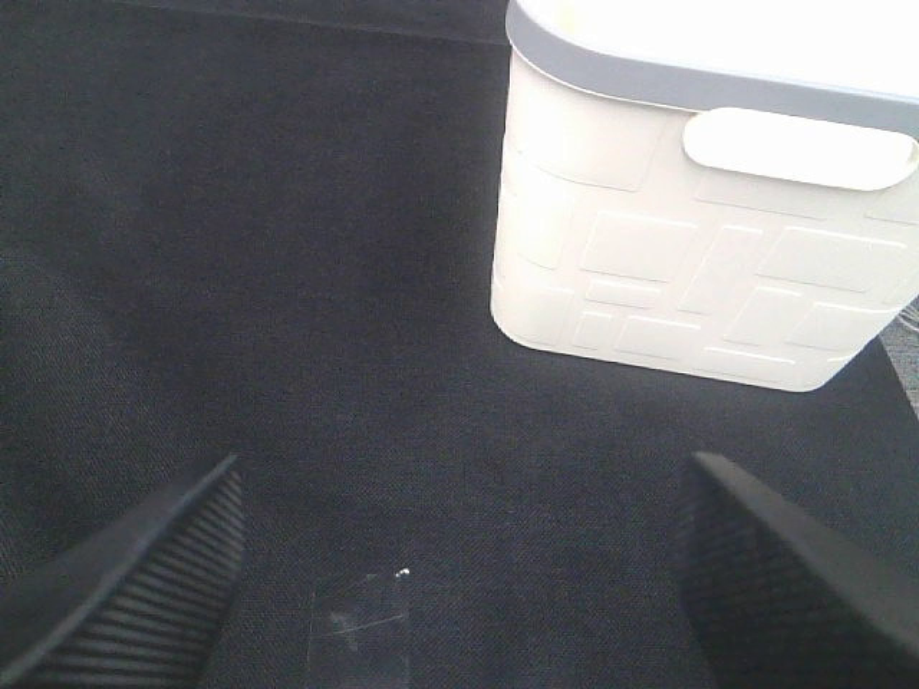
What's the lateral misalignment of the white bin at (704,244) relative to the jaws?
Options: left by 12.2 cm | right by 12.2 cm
right by 12.2 cm
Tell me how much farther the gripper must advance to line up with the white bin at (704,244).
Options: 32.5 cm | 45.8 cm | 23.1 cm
23.1 cm
